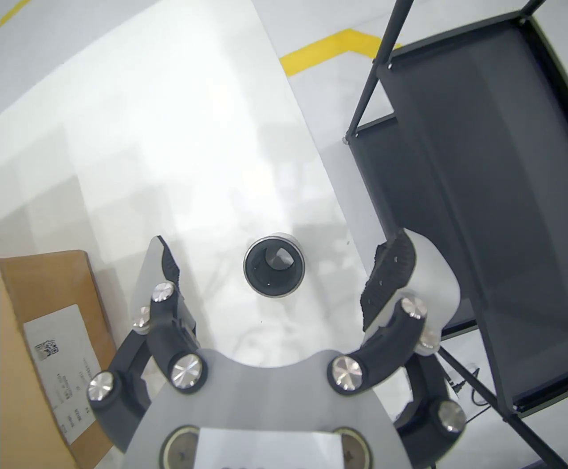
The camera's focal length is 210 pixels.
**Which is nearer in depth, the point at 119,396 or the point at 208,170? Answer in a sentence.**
In the depth comparison of the point at 119,396 and the point at 208,170, the closer one is the point at 119,396.

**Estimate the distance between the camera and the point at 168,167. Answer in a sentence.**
From where the picture was taken, the point at 168,167 is about 0.259 m away.

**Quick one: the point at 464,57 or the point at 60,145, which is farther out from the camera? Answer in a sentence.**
Of the point at 60,145 and the point at 464,57, the one farther from the camera is the point at 464,57.

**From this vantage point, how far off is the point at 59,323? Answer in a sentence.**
Looking through the camera, the point at 59,323 is about 0.217 m away.

